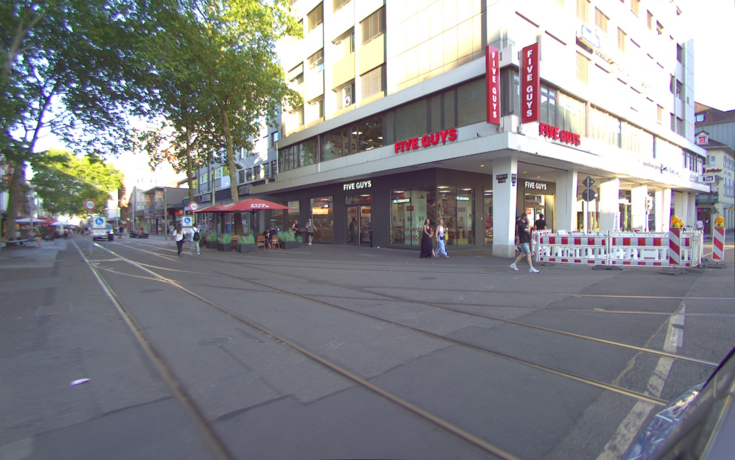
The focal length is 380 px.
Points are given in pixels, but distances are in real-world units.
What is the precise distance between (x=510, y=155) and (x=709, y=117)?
61305mm

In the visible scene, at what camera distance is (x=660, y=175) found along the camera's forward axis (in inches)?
996

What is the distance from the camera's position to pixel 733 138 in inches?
2121

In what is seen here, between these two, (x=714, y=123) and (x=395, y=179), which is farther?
(x=714, y=123)

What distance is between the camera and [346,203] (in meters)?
24.1

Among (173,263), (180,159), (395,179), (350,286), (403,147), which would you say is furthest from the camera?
(180,159)

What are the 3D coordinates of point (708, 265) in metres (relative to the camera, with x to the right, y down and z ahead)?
(10.97, 1.23, 12.05)

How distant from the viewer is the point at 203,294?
27.7 ft

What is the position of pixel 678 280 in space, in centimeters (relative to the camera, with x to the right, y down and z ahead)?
(750, 125, 902)

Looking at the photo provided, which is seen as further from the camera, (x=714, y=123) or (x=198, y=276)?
(x=714, y=123)

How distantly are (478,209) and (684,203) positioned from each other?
27.1 m

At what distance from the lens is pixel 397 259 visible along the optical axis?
15.2 meters

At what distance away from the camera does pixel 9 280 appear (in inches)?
441

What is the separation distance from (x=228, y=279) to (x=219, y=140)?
18678 mm

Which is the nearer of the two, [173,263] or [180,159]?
[173,263]

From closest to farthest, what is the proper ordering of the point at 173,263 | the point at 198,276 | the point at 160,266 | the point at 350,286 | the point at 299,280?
the point at 350,286
the point at 299,280
the point at 198,276
the point at 160,266
the point at 173,263

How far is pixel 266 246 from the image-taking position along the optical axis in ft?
77.7

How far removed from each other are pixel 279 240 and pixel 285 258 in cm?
658

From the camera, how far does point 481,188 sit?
2048 cm

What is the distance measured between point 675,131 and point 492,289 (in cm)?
2950

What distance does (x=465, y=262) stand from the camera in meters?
14.0

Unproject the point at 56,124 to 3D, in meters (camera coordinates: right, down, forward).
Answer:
(-24.64, -7.84, 30.62)

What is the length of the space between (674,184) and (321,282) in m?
33.9
